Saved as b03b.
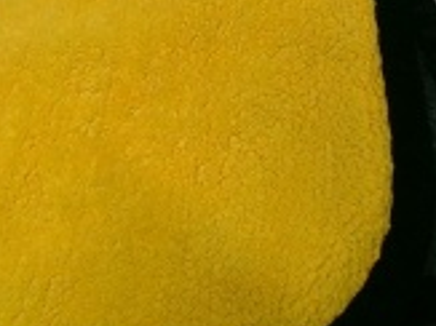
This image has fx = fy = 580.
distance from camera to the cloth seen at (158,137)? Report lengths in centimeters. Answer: 17.1 centimetres
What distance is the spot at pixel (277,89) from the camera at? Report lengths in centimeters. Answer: 17.6 centimetres
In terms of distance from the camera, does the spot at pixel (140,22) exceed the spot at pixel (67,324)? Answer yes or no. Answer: Yes
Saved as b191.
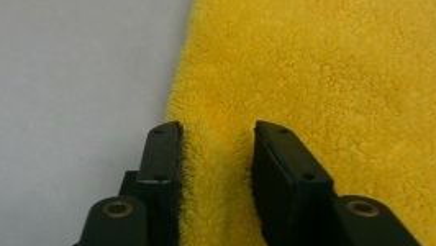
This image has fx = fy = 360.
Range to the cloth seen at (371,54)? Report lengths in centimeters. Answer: 12.3 centimetres
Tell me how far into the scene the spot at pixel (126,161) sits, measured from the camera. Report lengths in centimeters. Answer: 11.1 centimetres
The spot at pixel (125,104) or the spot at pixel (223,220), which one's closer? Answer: The spot at pixel (223,220)
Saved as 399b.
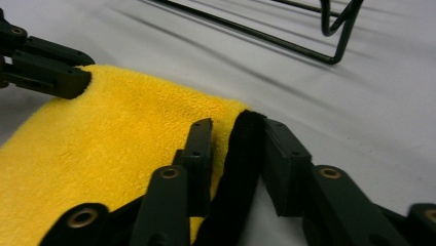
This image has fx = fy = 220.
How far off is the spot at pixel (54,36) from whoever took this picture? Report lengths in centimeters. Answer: 22.2 centimetres
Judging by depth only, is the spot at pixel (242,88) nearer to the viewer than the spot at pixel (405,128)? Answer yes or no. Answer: No
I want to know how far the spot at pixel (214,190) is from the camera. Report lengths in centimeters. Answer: 8.5 centimetres
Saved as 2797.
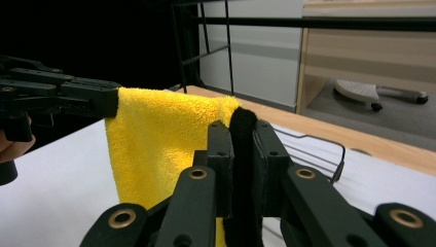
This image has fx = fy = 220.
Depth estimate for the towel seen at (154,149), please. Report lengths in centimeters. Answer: 17.6 centimetres
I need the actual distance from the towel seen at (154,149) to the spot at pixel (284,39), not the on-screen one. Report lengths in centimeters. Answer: 145.1 centimetres
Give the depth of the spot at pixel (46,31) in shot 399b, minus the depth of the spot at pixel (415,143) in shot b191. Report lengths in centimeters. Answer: 12.5 centimetres
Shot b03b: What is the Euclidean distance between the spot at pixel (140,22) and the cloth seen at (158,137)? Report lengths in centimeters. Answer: 5.2 centimetres
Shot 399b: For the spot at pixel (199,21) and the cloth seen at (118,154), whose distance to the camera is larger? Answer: The spot at pixel (199,21)
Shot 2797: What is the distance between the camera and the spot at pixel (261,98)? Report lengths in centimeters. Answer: 175.0 centimetres
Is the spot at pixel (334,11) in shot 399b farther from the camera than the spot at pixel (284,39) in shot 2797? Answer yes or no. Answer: No
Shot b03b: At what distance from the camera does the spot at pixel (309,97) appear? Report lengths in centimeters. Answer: 17.3 centimetres
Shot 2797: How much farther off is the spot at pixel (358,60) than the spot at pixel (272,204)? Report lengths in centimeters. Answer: 117.6 centimetres
